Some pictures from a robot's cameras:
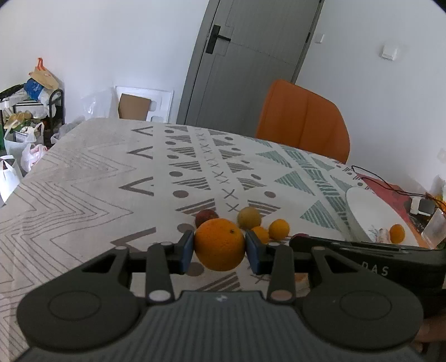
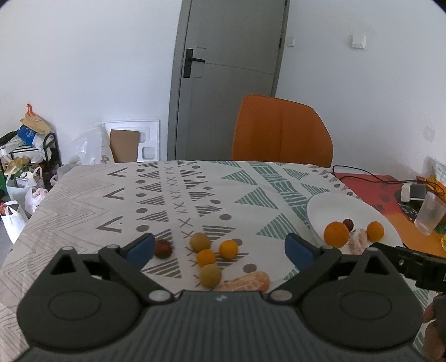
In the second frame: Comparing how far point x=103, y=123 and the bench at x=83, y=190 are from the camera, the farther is point x=103, y=123.
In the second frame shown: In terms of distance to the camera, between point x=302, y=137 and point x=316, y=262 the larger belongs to point x=302, y=137.
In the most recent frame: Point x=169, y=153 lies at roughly 1703 millimetres from the camera.
